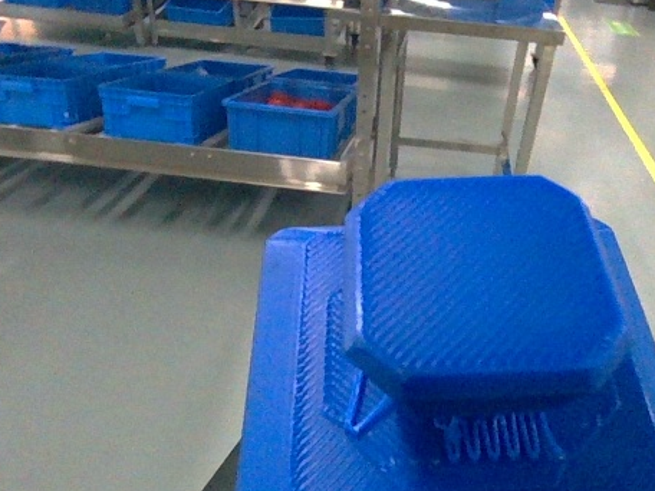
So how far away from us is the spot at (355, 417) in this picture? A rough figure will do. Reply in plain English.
That's 0.06 meters.
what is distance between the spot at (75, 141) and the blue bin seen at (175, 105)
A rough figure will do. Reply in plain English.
About 0.36 meters apart.
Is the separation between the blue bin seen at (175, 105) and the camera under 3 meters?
yes
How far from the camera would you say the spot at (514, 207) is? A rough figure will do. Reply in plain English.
The spot at (514, 207) sits about 0.06 meters away.
